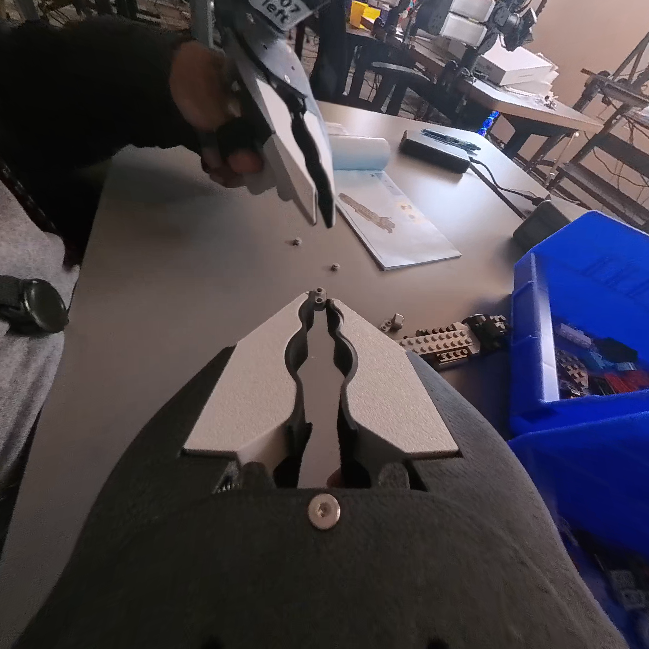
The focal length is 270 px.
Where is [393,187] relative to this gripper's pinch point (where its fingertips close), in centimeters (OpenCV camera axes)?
(10.6, -19.1, 25.5)

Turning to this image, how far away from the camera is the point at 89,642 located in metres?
0.037

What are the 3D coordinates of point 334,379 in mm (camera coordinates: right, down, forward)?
(7, 41, 204)

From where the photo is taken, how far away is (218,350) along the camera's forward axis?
19.5 cm

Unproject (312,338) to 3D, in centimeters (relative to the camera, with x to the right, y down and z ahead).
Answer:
(-1.0, 1.1, 22.1)

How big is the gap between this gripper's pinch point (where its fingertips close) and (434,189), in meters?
0.396

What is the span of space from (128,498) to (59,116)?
0.334 metres

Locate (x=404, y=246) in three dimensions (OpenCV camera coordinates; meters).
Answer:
(0.096, -0.093, 0.326)

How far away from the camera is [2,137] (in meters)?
0.218

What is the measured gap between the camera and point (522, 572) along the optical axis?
0.145 feet

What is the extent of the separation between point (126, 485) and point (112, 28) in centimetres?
33.2

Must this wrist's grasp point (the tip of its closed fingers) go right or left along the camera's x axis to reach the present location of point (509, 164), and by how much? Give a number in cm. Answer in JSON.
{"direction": "right", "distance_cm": 42.0}

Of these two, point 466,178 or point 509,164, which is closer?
point 466,178

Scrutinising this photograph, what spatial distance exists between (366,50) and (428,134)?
1328 mm

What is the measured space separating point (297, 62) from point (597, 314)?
392 millimetres

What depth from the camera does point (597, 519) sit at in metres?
0.167

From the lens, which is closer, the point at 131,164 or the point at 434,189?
the point at 131,164

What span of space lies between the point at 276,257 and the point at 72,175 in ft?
0.685

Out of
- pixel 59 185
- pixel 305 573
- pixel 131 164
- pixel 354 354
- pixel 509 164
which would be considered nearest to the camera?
pixel 305 573

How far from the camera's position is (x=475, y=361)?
24.7cm

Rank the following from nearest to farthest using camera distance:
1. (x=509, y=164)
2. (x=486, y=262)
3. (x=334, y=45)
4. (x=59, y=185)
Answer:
(x=59, y=185)
(x=486, y=262)
(x=509, y=164)
(x=334, y=45)

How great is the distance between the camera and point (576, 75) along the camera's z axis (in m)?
2.974

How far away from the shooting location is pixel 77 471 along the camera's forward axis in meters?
0.139

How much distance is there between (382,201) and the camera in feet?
1.234

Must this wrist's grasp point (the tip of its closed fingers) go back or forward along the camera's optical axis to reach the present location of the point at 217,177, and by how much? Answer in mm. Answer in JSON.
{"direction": "forward", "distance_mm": 100}

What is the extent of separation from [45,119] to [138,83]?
0.090 meters

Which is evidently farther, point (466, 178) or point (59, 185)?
point (466, 178)
